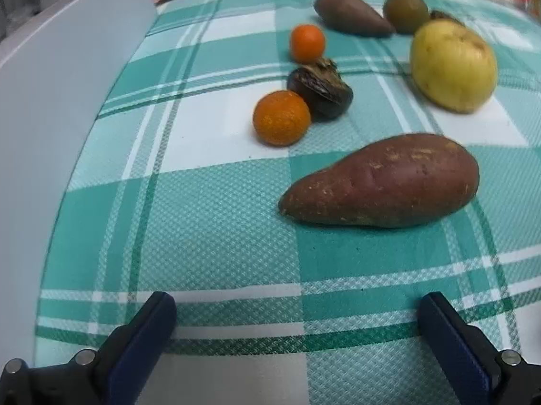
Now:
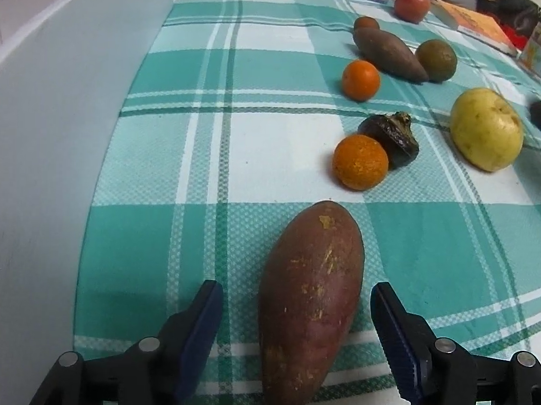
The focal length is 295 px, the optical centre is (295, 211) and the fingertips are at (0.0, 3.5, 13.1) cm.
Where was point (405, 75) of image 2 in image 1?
[368, 32]
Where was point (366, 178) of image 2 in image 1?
[278, 129]
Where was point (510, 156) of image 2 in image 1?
[482, 88]
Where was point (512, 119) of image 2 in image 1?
[474, 46]
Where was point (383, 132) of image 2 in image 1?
[298, 81]
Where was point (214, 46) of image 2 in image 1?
[183, 44]
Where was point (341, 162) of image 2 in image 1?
[255, 119]
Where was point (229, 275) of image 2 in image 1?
[146, 232]
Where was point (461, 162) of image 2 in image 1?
[425, 106]
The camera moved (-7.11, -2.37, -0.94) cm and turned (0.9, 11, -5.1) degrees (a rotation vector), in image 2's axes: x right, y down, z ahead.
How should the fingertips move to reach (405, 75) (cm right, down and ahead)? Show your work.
Same point in image 1: (368, 32)
Lens distortion: large, but it has little effect on this depth
Corrected for the turn = (368, 32) rotated by (-0.9, -11, 5.1) degrees = (324, 48)
Shift in x = 324 − 405 = -81 px
Pixels from centre = 324 − 295 = 29 px
Depth = (focal length × move right − pixels from centre × move ahead) ÷ shift = (295 × (-7.11) − 29 × (-0.94)) ÷ (-81) = (-2097.45 − (-27.26)) ÷ (-81) = -2070.19 ÷ (-81) = 25.6 cm
Right of the camera ≈ 11.0 cm
Down from the camera ≈ -13.5 cm
From the fingertips = (right, down, depth) − fingertips = (11.0, -13.5, 25.6) − (0.0, 3.5, 13.1) = (11.0, -17.0, 12.5) cm
Would the fingertips close on that exact spot? no
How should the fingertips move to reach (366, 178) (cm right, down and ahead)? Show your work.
Same point in image 1: (278, 129)
Lens distortion: small
Corrected for the turn = (278, 129) rotated by (-0.9, -11, 5.1) degrees = (228, 128)
Shift in x = 228 − 366 = -138 px
Pixels from centre = 228 − 295 = -67 px
Depth = (focal length × move right − pixels from centre × move ahead) ÷ shift = (295 × (-7.11) − (-67) × (-0.94)) ÷ (-138) = (-2097.45 − 62.98) ÷ (-138) = -2160.43 ÷ (-138) = 15.7 cm
Right of the camera = (x − centre x) × depth ÷ focal length = (366 − 295) × 15.7 ÷ 295 = 3.8 cm
Down from the camera = (y − centre y) × depth ÷ focal length = (178 − 211) × 15.7 ÷ 295 = -1.8 cm
From the fingertips = (right, down, depth) − fingertips = (3.8, -1.8, 15.7) − (0.0, 3.5, 13.1) = (3.8, -5.3, 2.6) cm
Would the fingertips close on that exact spot? no
